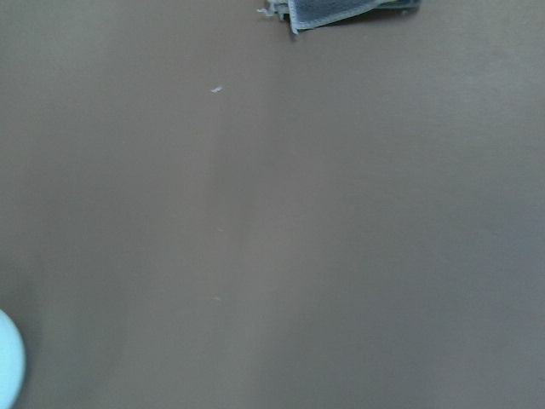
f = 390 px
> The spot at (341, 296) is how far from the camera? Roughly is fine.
30 centimeters
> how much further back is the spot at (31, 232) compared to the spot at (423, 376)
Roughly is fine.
10 centimeters
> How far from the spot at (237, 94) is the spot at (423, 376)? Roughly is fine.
27 centimeters
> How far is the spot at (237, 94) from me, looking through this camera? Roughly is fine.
34 centimeters
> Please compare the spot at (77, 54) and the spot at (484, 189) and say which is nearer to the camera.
the spot at (484, 189)
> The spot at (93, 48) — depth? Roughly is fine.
39 centimeters
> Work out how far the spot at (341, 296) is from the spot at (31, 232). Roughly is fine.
30 centimeters
